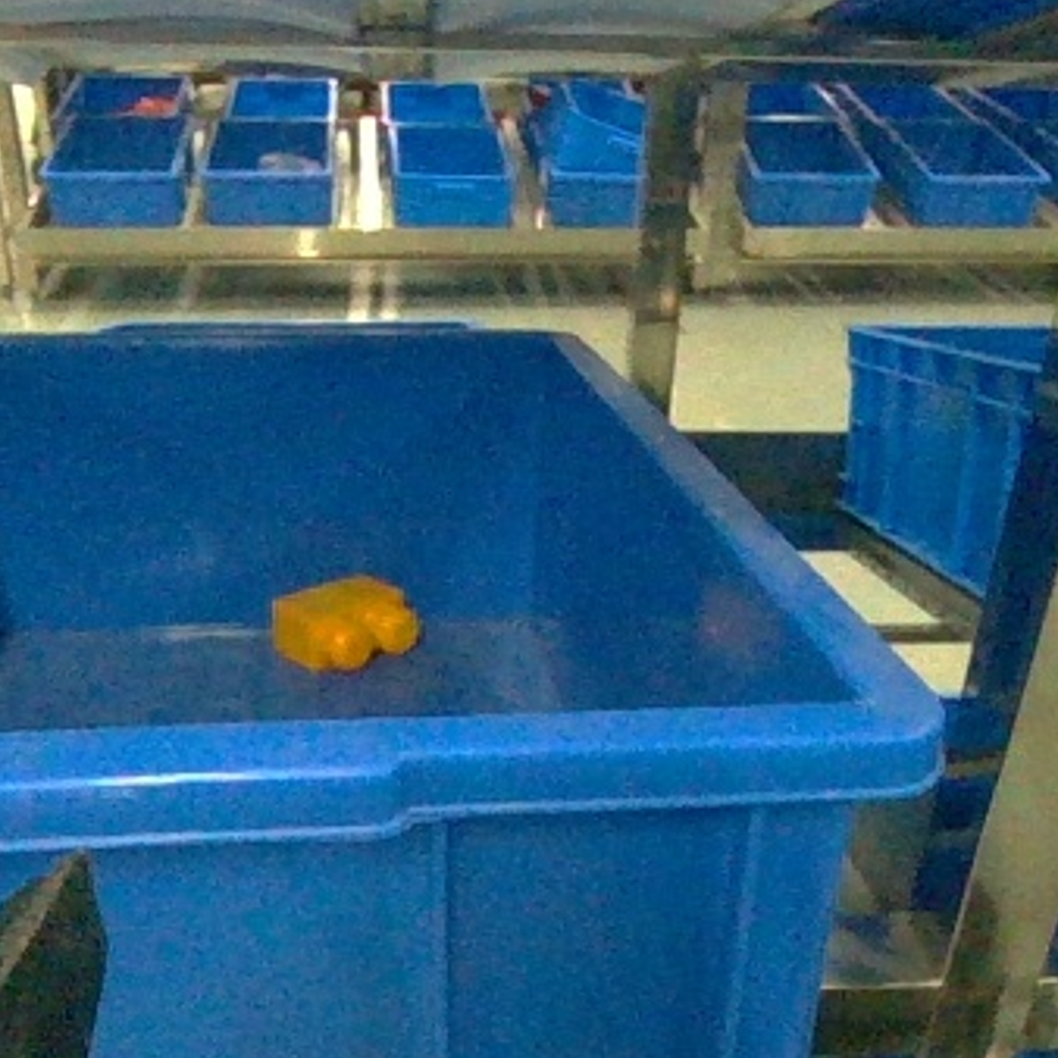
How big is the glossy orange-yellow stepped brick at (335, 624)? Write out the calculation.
Actual size ~ 7.8 cm
Edge pixels: (273, 624), (421, 624)
Size in pixels = 421 - 273 = 148 px
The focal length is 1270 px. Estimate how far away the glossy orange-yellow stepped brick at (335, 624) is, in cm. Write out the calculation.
Distance from the camera = focal length * actual size / size in pixels = 1270 * 7.8 / 148 = 66.9 cm
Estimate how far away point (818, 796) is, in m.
0.256
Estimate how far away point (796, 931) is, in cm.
28.4
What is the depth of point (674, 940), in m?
0.279
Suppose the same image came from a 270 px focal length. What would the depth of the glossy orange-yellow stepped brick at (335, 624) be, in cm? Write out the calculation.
Distance from the camera = focal length * actual size / size in pixels = 270 * 7.8 / 148 = 14.2 cm
